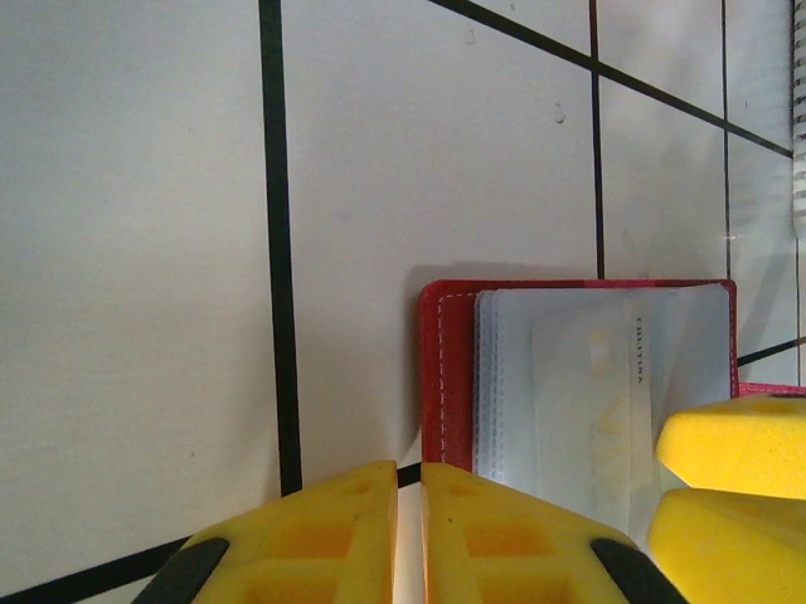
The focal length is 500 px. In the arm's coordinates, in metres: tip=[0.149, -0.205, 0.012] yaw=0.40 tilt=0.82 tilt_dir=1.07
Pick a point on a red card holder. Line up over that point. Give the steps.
Red card holder: at (446, 301)
Spot straight below the gripper: (391, 479)
Error right in the picture ≈ 0.009 m
Error up in the picture ≈ 0.035 m
Picture right, in the arm's axes = (cos(yaw), sin(yaw)) = (cos(0.40), sin(0.40)) = (0.921, 0.389)
Picture up, in the arm's axes = (-sin(yaw), cos(yaw)) = (-0.389, 0.921)
Move = error right * picture right + error up * picture up = 0.009 * (0.921, 0.389) + 0.035 * (-0.389, 0.921) = (-0.005, 0.036) m
Goal = tip + move = (0.149, -0.205) + (-0.005, 0.036) = (0.144, -0.169) m
Distance to move = sqrt((-0.005)^2 + 0.036^2) = 0.036 m
Already lined up (within 0.02 m)? 0.036 >= 0.02, so no
